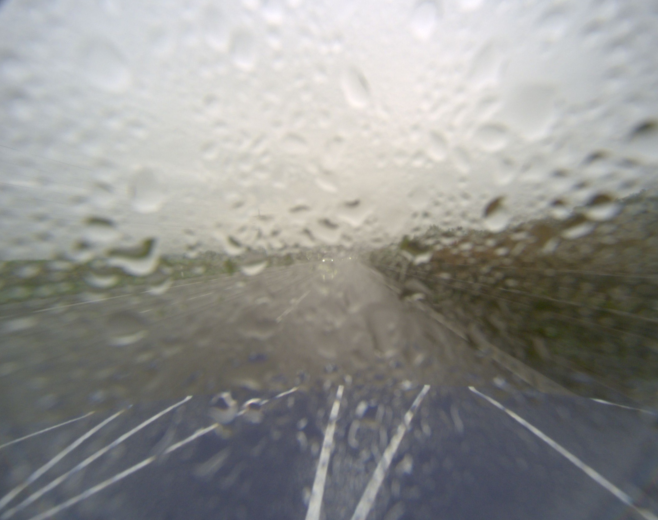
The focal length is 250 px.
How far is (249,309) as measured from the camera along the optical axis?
8532mm

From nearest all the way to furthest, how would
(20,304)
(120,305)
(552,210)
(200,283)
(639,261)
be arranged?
1. (639,261)
2. (120,305)
3. (20,304)
4. (200,283)
5. (552,210)

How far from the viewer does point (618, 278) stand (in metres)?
3.39

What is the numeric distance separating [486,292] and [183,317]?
30.7 ft

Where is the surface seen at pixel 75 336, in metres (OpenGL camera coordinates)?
(-5.68, -1.71, -6.01)

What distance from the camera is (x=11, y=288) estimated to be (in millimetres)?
13698

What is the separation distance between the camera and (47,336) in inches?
243

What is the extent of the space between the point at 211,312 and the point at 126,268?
18542 mm

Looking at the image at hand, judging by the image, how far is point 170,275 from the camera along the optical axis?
78.8 ft

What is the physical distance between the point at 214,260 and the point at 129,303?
1112 inches

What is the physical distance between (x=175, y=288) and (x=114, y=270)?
853 centimetres

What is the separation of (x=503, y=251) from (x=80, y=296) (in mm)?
18819

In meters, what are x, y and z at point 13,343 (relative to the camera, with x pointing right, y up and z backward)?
(-6.67, -1.77, -5.74)

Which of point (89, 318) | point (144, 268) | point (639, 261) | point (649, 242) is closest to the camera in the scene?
point (639, 261)

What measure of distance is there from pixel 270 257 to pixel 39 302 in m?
46.4

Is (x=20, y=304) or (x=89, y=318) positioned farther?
(x=20, y=304)

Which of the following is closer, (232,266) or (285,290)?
(285,290)

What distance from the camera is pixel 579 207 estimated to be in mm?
31069

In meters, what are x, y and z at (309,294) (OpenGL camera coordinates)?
(-0.84, -1.53, -11.23)

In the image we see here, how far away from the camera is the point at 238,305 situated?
915cm

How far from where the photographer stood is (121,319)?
772 cm

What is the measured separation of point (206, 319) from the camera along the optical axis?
7236 millimetres

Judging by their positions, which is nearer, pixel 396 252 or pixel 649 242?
pixel 649 242
